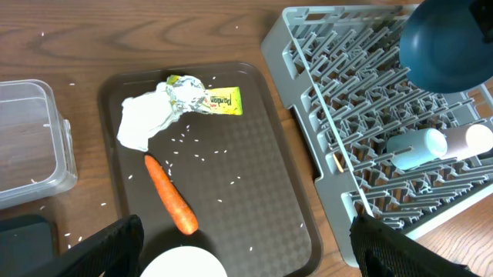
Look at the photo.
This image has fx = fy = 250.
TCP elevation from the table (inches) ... 12.7
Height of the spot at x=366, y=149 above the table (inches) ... 0.7
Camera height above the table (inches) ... 16.5
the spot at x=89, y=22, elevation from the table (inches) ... 0.0
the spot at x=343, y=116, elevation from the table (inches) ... 0.7
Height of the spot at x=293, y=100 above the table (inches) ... 1.4
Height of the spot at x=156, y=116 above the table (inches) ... 0.7
